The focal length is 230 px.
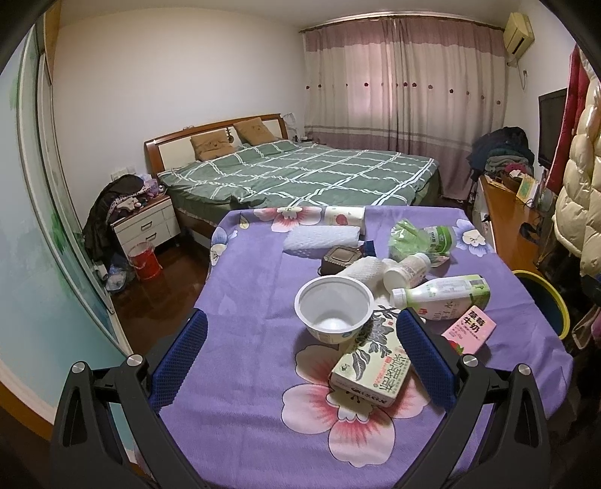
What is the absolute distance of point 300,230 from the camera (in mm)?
489

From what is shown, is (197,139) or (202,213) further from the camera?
(197,139)

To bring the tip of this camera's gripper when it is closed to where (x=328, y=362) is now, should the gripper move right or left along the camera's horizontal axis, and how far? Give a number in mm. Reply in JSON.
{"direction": "right", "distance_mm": 36}

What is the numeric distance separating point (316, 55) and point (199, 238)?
3.207 m

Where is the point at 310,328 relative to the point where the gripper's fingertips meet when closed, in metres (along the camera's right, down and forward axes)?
(0.014, 0.052, 0.110)

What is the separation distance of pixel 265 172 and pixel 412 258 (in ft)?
5.273

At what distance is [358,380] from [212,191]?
59.77 inches

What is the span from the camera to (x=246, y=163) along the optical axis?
6.942 feet

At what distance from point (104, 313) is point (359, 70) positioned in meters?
3.865

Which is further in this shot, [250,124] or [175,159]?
[250,124]

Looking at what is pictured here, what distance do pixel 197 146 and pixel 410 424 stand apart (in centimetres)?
251.1

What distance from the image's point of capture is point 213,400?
0.210 m

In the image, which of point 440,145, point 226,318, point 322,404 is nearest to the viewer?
point 322,404

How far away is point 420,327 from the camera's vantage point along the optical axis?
9.0cm

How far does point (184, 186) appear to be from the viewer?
1.676 meters

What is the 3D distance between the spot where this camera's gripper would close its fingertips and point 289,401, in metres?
0.154

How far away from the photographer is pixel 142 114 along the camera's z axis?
5.200 ft

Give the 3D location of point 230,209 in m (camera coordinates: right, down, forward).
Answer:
(-0.395, -0.227, 1.310)

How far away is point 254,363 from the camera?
0.837 ft

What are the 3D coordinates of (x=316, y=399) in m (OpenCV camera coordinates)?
(0.020, 0.163, 0.211)

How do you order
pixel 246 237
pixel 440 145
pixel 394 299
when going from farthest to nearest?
pixel 440 145 → pixel 246 237 → pixel 394 299

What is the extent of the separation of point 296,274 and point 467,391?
356 mm

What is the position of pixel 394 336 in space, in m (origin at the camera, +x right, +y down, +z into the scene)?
(0.111, 0.102, 0.236)

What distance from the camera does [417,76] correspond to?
6.648 feet

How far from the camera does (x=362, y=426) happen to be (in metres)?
0.177

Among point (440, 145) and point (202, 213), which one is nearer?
point (202, 213)

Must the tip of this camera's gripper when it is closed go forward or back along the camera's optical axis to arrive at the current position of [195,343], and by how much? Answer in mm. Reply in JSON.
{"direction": "back", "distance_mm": 37}
